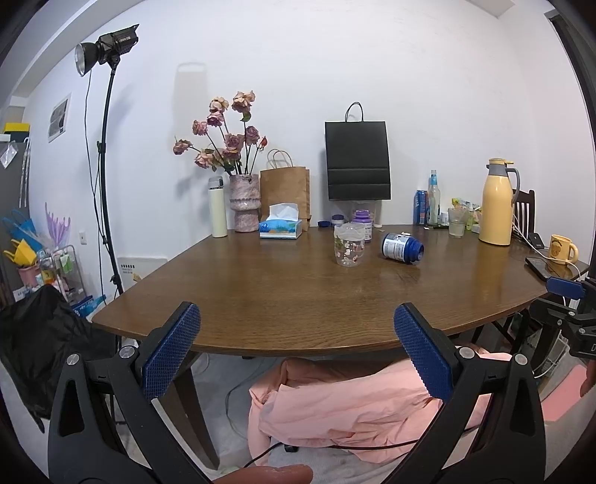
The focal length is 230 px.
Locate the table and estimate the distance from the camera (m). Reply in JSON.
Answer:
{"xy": [298, 298], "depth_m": 0.382}

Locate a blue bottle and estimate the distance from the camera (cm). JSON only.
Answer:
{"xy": [402, 248], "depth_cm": 49.2}

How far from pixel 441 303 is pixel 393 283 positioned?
112 mm

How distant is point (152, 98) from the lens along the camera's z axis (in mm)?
894

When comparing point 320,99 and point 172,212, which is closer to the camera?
point 320,99

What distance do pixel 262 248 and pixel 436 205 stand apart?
2.699 ft

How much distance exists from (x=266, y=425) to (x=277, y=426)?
2.4cm

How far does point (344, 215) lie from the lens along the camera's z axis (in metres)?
1.021

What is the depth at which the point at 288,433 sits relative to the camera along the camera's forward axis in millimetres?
214

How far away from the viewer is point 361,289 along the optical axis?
0.403 metres

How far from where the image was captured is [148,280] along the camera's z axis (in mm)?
451

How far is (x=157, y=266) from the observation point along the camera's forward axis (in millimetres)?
1105

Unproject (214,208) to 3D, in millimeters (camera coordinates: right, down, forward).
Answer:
(-313, -110, 840)

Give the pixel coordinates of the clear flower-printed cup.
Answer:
(349, 244)

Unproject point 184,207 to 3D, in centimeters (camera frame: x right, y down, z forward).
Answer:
(-54.6, -14.7, 102.9)

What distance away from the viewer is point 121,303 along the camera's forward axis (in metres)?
0.338

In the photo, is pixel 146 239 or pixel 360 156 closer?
pixel 360 156

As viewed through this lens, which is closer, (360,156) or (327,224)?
(360,156)

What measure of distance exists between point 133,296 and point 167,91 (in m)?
1.088

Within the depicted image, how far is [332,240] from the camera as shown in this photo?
2.492 feet
